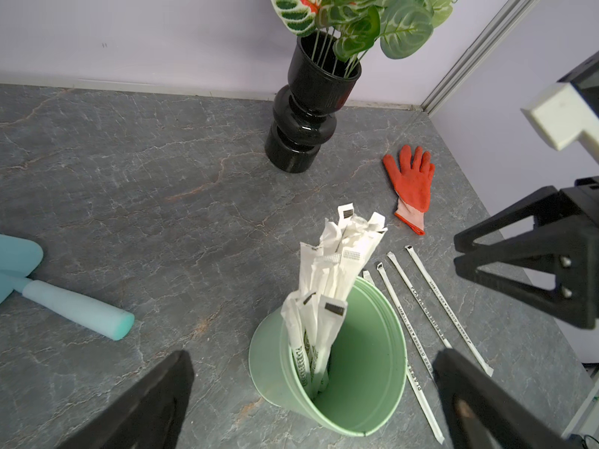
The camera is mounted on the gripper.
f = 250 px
**Question:** From the jaws, how far left or right is the teal trowel, in cm?
**Answer:** About 28.3 centimeters to the left.

**Question:** How far forward until the jaws are level with the teal trowel, in cm?
**Answer:** Roughly 13.7 centimeters ahead of the tips.

